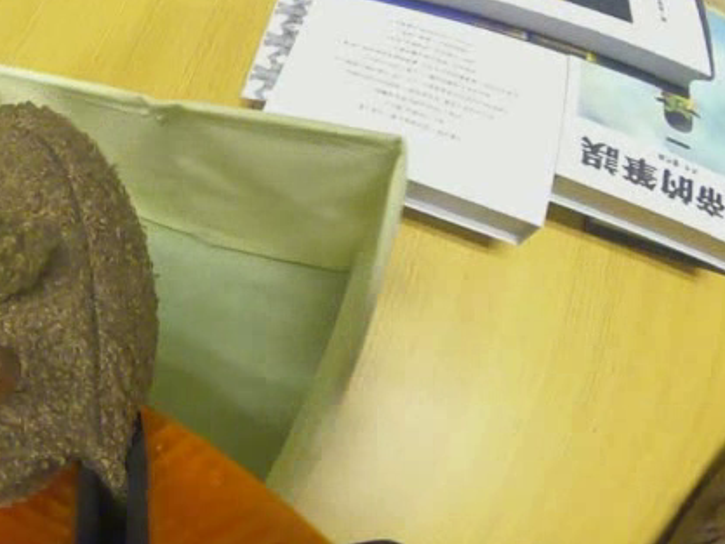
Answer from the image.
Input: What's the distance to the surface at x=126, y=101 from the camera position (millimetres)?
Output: 197
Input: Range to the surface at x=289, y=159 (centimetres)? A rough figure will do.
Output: 22
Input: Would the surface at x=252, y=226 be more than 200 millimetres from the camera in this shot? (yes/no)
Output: yes
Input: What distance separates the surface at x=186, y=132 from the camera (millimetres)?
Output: 212
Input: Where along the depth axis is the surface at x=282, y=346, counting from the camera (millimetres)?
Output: 332
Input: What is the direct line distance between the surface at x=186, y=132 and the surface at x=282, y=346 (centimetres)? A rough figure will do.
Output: 17
